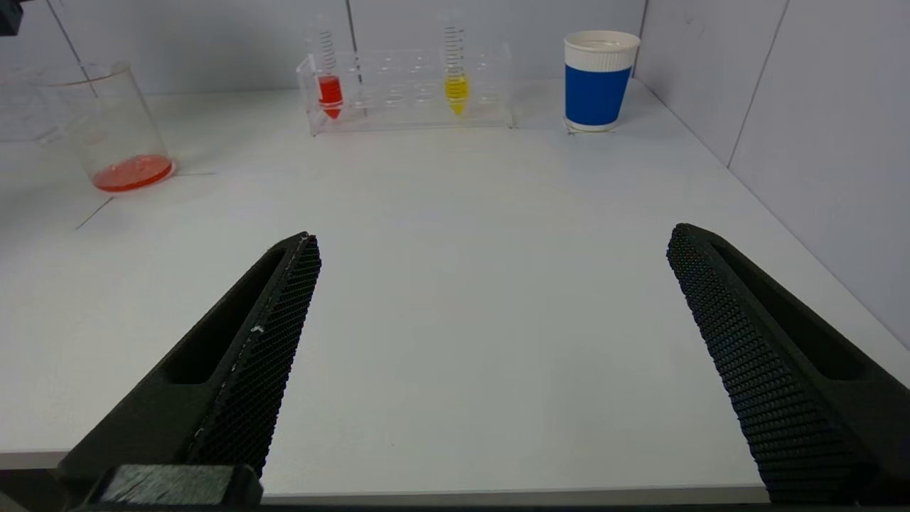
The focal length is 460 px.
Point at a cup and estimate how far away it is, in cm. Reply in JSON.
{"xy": [601, 50], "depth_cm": 45.5}
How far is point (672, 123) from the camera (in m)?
0.530
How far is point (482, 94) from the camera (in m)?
0.560
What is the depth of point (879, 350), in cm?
26.6
